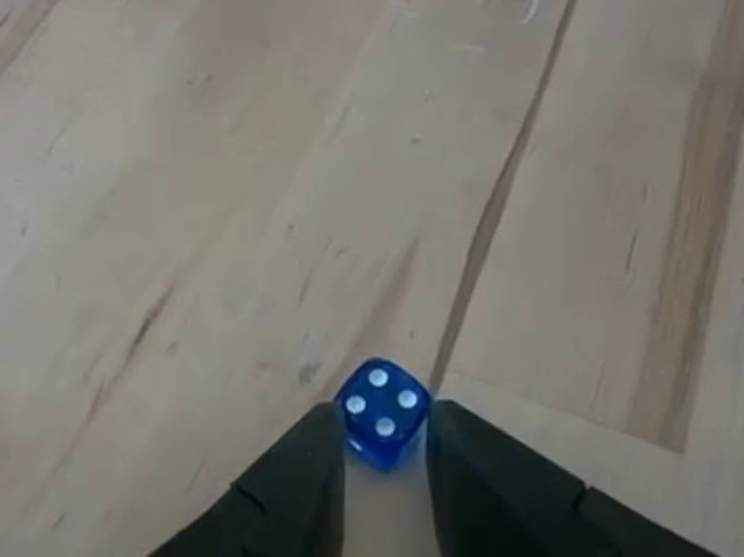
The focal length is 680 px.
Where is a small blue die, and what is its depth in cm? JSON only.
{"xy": [381, 413], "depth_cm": 11.3}
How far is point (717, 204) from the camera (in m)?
0.14
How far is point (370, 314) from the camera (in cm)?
13.2
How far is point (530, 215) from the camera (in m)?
0.14
